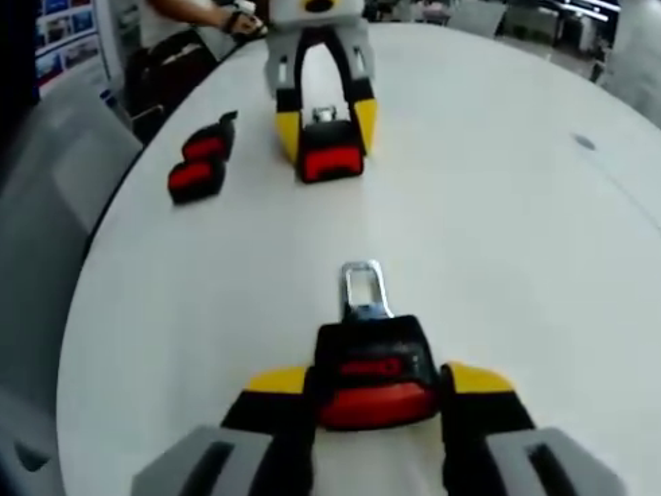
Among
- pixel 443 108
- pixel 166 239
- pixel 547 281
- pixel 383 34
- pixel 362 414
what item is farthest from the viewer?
pixel 383 34

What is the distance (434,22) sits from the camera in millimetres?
3661

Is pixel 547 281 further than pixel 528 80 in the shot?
No

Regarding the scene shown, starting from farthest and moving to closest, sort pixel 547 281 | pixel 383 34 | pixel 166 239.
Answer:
pixel 383 34 → pixel 166 239 → pixel 547 281

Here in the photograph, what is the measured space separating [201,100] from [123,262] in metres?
0.422

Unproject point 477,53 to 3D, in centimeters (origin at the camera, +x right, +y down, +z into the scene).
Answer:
(39.4, -55.5, 58.3)

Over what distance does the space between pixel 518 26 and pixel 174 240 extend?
19.698ft

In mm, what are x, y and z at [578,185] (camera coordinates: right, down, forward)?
(238, -62, 193)

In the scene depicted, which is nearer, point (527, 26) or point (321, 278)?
point (321, 278)

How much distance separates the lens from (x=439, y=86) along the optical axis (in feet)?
1.216

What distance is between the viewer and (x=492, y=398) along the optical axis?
0.070 m

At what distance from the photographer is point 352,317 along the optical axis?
0.143 m

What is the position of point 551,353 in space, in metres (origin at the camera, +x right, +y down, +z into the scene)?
(0.117, 0.059, 0.111)

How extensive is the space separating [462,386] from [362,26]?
0.277 meters

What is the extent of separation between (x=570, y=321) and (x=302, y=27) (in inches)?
11.75

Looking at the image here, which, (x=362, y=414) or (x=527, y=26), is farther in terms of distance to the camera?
(x=527, y=26)

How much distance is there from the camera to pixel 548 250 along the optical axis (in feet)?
0.506

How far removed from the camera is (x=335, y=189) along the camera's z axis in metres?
0.218

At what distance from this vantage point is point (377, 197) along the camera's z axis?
206 millimetres

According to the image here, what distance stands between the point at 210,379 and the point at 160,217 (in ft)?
0.547

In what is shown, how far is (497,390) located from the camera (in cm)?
7.3

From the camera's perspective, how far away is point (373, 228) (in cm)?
18.7

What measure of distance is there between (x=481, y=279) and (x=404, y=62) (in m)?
0.532
